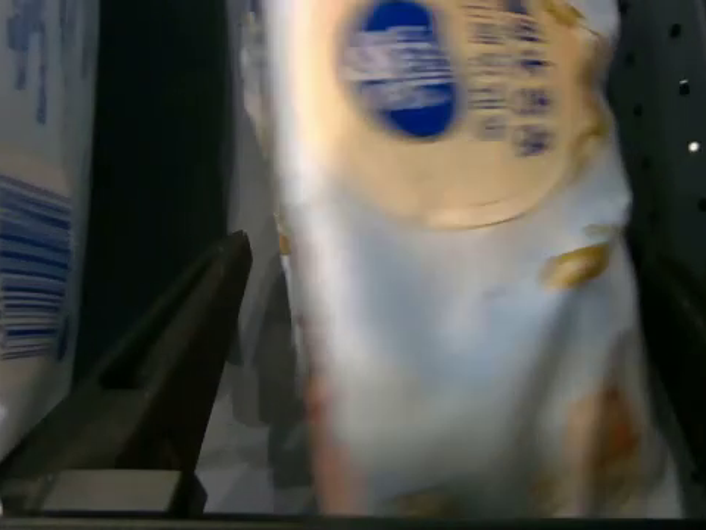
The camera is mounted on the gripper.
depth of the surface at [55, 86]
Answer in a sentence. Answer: The distance from the camera to the surface at [55, 86] is 9.3 centimetres.
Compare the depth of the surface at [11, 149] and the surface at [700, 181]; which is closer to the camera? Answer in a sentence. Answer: When the surface at [11, 149] and the surface at [700, 181] are compared by distance to the camera, the closer is the surface at [11, 149].
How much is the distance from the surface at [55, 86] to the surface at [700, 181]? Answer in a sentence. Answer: Going straight from the surface at [55, 86] to the surface at [700, 181] covers 23.2 centimetres.
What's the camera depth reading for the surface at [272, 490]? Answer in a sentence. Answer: The surface at [272, 490] has a depth from the camera of 17.6 centimetres.
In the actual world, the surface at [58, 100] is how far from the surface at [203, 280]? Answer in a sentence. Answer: A straight line from the surface at [58, 100] to the surface at [203, 280] would be 4.3 centimetres long.
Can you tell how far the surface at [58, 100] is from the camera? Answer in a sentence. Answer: In camera coordinates, the surface at [58, 100] has a depth of 9.4 centimetres.
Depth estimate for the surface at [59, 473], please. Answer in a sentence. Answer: Seen from the camera, the surface at [59, 473] lies at a depth of 6.8 centimetres.
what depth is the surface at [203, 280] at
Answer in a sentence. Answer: From the viewpoint of this photo, the surface at [203, 280] is 10.9 centimetres away.
